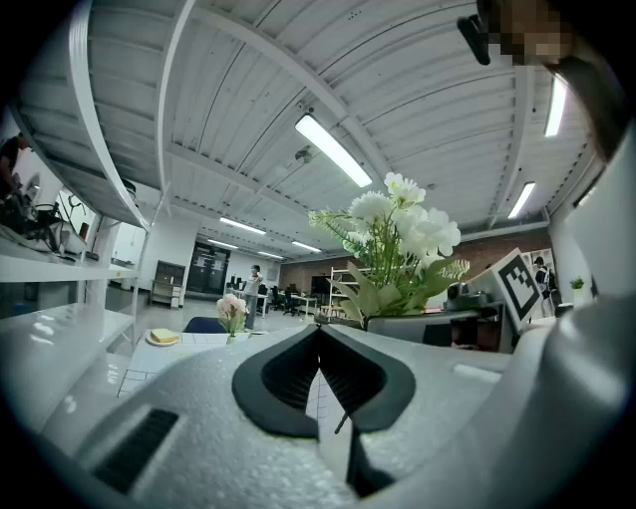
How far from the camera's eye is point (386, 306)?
0.144 metres

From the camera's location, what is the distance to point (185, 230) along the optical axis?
3712mm

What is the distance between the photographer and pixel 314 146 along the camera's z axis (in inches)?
69.96

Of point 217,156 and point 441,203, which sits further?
point 441,203

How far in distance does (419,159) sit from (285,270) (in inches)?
183.09

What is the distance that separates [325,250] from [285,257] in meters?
1.402

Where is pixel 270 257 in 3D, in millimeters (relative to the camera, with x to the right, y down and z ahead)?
(-1661, 107, 5145)

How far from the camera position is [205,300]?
13.669 ft

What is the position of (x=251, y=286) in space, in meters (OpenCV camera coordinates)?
(-1.489, 0.722, 3.194)

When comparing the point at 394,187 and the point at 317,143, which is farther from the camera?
the point at 317,143

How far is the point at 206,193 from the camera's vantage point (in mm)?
2837

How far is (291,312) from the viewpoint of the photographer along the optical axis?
4.948m

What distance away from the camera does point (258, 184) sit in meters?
2.506

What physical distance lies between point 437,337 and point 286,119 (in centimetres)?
215.9

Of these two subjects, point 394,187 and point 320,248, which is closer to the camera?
point 394,187

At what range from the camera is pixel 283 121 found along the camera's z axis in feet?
4.630

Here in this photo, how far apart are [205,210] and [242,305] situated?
4.208m

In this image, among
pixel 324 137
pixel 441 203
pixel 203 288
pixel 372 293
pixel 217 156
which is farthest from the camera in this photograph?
pixel 203 288

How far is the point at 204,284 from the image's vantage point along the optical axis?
4.082 meters

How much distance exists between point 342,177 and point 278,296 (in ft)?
13.217

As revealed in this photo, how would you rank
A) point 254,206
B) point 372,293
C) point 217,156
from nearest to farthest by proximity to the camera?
point 372,293
point 217,156
point 254,206

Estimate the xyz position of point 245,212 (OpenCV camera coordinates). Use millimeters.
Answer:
(-1855, -1072, 3569)

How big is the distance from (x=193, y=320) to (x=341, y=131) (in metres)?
2.367
